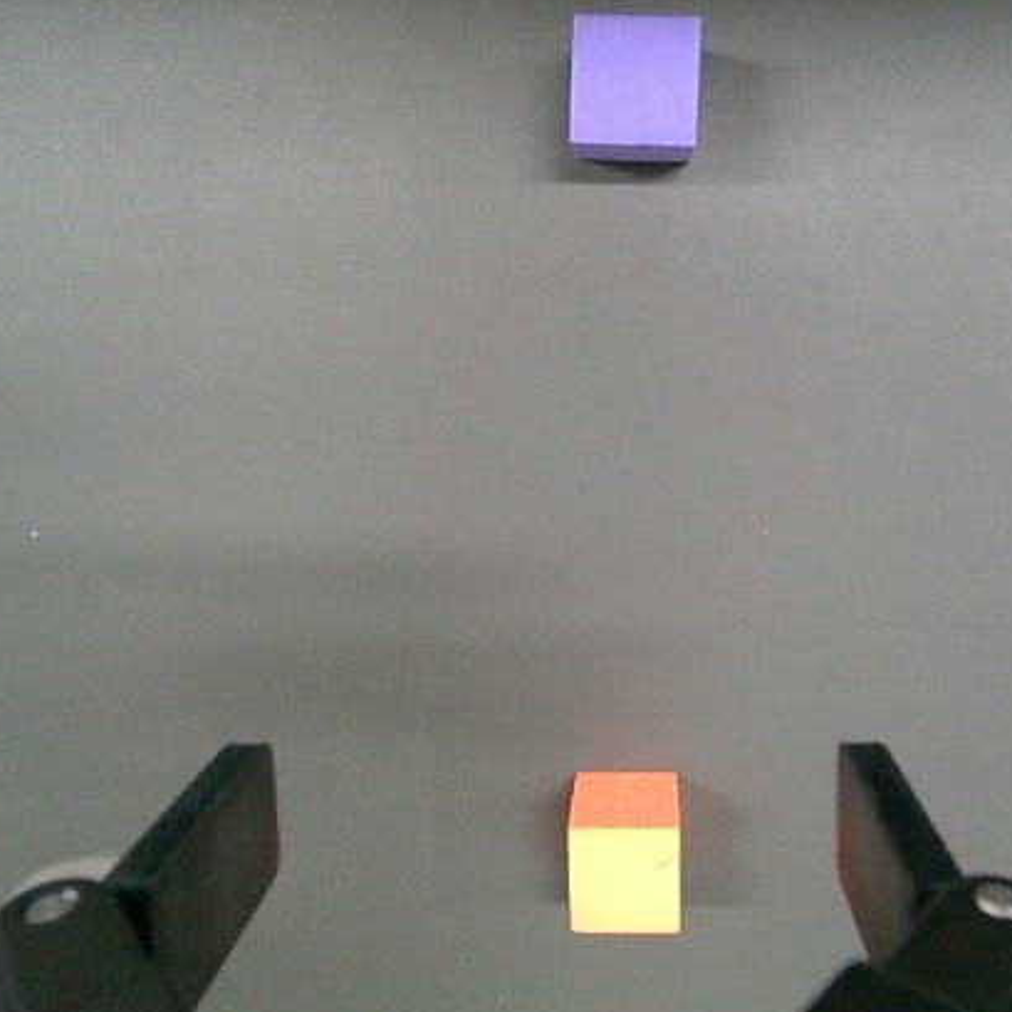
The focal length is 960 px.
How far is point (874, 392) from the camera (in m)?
0.53
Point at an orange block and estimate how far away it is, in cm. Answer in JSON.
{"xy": [624, 852], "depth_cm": 50.9}
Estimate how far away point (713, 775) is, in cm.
56.6
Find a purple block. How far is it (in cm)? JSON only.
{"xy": [637, 85], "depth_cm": 45.4}
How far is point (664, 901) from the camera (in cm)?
51.2
